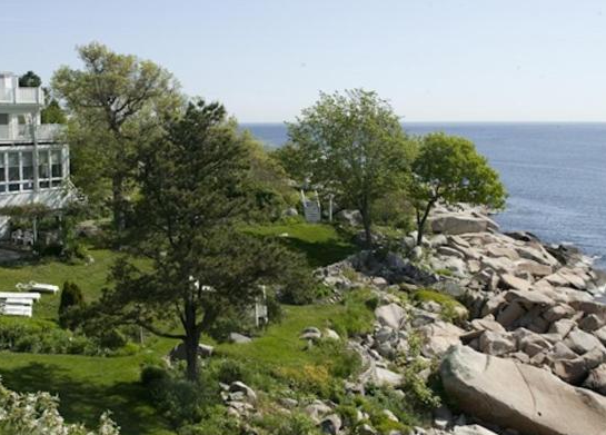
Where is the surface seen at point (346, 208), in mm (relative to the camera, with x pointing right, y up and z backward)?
(3409, 707, -62602)

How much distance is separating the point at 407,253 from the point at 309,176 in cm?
867

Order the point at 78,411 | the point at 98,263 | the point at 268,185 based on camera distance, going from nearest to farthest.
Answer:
the point at 78,411, the point at 98,263, the point at 268,185

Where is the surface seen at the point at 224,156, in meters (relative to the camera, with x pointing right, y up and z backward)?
(-2.66, 2.06, -26.67)

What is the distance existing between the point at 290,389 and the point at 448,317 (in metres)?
15.6

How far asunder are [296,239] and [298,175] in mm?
5058

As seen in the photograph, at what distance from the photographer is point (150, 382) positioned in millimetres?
26150

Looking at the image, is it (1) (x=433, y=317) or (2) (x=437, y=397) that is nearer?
(2) (x=437, y=397)

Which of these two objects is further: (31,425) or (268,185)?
(268,185)

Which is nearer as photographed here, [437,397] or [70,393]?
[70,393]

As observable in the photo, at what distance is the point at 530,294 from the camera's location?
1797 inches

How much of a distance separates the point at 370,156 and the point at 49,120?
30.3m

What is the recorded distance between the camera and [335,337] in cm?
3401

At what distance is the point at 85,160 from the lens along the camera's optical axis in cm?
5122

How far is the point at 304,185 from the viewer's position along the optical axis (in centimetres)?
6362

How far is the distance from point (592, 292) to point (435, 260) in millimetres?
11089

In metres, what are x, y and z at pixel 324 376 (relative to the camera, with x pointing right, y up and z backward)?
(0.77, -5.83, -29.30)

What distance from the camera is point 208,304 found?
2507cm

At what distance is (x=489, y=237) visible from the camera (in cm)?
6553

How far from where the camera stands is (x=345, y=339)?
34959 millimetres

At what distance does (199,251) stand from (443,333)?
17072mm

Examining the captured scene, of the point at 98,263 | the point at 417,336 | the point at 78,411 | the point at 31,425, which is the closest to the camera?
the point at 31,425

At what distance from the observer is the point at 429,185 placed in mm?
56906
